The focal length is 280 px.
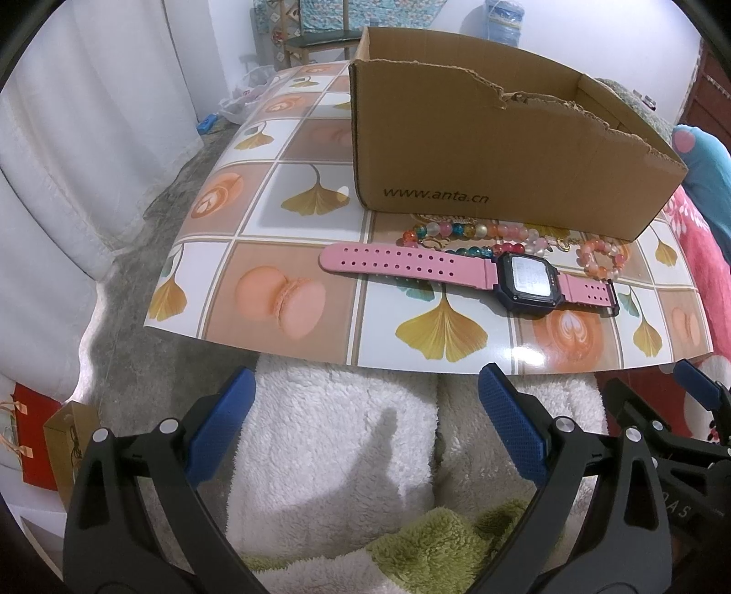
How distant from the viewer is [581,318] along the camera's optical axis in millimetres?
165

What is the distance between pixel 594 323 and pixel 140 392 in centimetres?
101.4

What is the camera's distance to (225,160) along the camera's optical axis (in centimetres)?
26.6

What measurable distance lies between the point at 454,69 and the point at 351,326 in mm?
163

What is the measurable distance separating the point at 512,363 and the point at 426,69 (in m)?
0.180

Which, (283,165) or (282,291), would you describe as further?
(283,165)

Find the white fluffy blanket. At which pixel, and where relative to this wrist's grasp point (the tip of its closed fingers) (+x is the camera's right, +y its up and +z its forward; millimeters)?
(343,439), offset (-14, -56, 27)

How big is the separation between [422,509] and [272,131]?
396 millimetres

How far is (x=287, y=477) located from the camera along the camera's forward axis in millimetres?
143

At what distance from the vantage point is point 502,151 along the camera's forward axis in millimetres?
159

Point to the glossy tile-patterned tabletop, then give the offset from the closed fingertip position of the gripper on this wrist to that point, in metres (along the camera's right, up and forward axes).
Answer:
[274, 256], offset (-0.066, 0.060, 0.063)

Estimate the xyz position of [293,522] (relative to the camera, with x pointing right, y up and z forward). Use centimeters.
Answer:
(-4.7, -14.5, 12.9)

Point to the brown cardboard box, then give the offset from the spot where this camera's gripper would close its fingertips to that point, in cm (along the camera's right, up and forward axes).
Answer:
(494,151), offset (8.7, 13.1, 3.0)

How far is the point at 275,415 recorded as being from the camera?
163mm

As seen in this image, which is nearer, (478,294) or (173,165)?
(478,294)

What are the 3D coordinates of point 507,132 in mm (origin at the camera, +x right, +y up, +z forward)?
(92, 104, 145)

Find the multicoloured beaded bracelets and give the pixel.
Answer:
[462,236]

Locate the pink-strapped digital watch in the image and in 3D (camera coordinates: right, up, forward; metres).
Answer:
(526, 281), at (0.106, 0.007, 0.166)

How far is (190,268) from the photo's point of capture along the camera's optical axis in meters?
0.190

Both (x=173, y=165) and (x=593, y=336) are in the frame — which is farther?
(x=173, y=165)

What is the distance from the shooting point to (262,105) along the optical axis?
1.156ft

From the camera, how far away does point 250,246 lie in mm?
198
